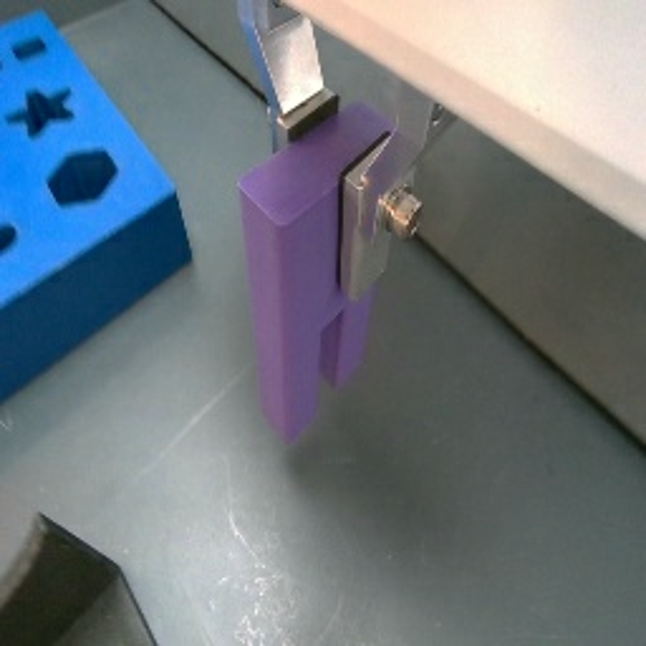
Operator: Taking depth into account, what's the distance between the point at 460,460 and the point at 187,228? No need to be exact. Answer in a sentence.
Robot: I get 23 centimetres.
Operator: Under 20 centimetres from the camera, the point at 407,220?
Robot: yes
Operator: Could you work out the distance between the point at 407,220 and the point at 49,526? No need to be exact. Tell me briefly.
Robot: Somewhere around 15 centimetres.
